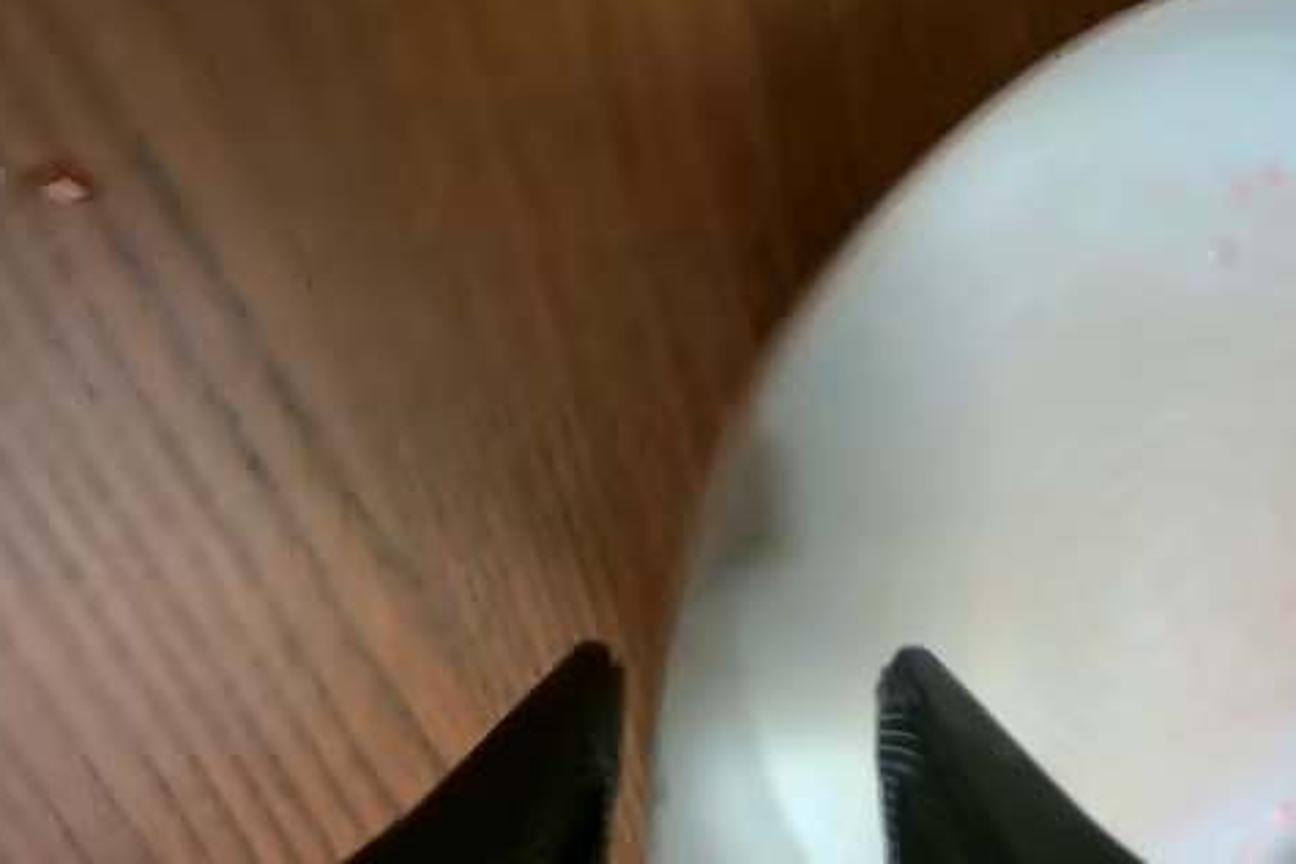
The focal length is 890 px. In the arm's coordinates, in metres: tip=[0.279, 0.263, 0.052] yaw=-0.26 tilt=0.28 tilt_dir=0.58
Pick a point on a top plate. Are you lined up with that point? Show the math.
Top plate: pixel (1160, 427)
Where the gripper would land: (678, 479)
Offset right in the picture ~ 0.090 m
Offset up in the picture ~ 0.006 m
Picture right, in the arm's axes = (cos(yaw), sin(yaw)) = (cos(-0.26), sin(-0.26)) = (0.966, -0.257)
Picture up, in the arm's axes = (-sin(yaw), cos(yaw)) = (0.257, 0.966)
Move = offset right * picture right + offset up * picture up = 0.090 * (0.966, -0.257) + 0.006 * (0.257, 0.966) = (0.088, -0.017) m
Target = tip + move = (0.279, 0.263) + (0.088, -0.017) = (0.367, 0.246) m
Distance to move = sqrt(0.088**2 + (-0.017)**2) = 0.090 m
Lined up (within 0.02 m)? 0.090 >= 0.02, so no
